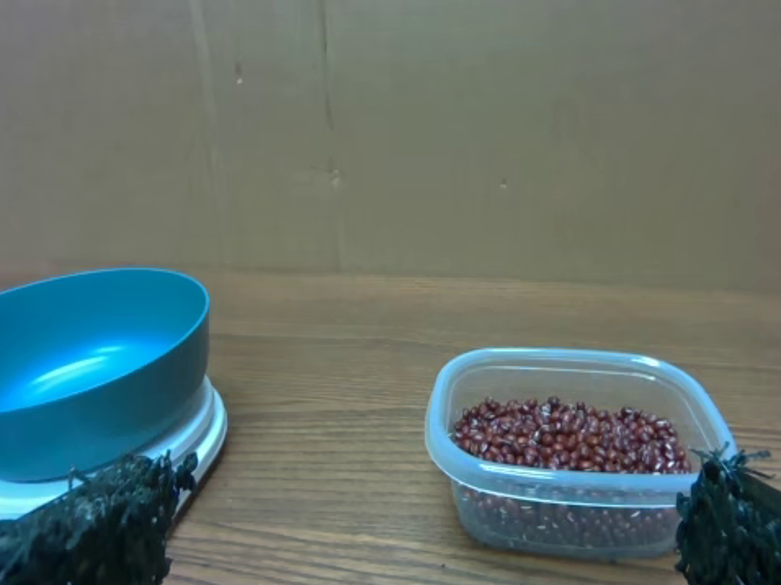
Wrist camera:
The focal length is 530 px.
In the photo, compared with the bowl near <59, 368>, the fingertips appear lower.
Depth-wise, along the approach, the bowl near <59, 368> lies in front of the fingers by 24.3 centimetres.
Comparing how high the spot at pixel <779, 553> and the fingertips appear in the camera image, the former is lower.
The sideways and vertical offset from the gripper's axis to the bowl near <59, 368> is 27.0 centimetres to the left and 13.4 centimetres down.
